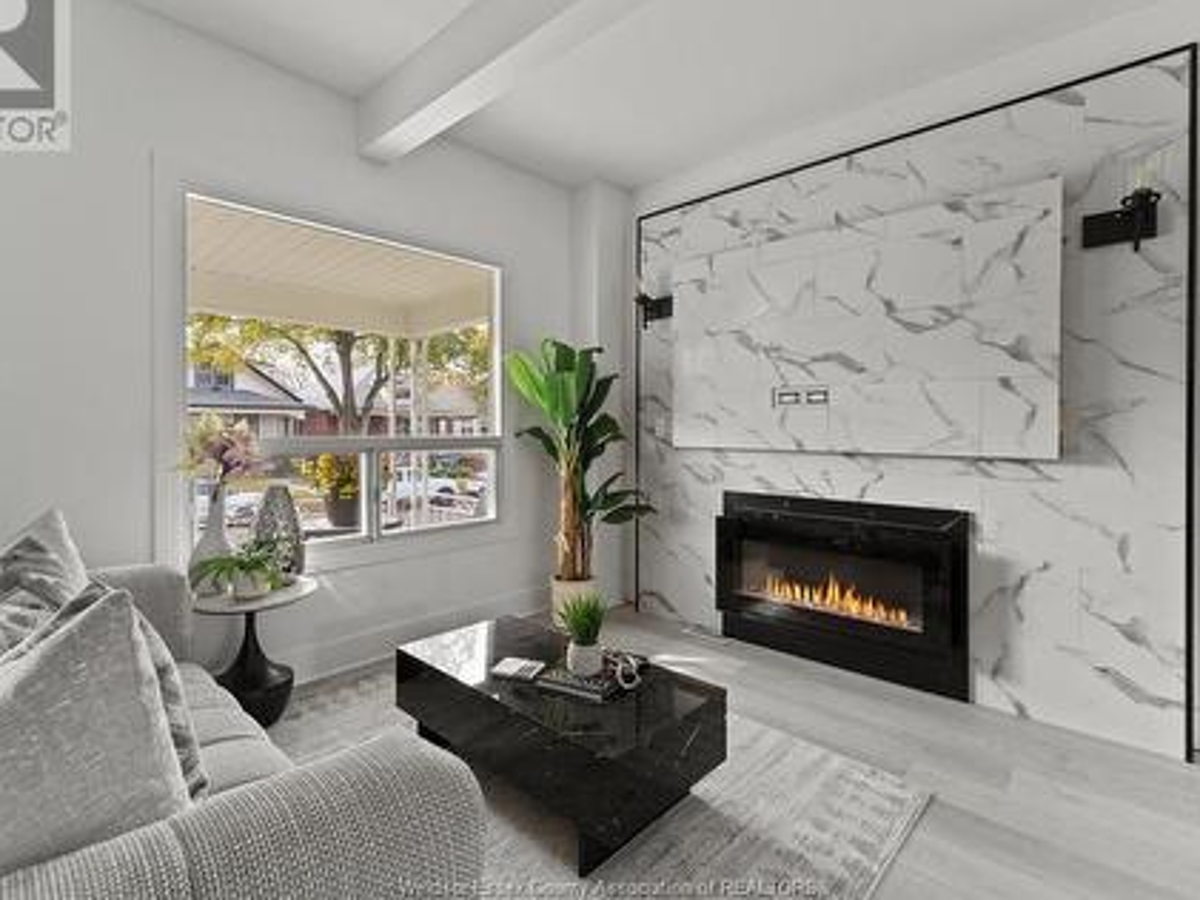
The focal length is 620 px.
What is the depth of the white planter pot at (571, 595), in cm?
368.8
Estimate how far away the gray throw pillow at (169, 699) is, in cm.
110.3
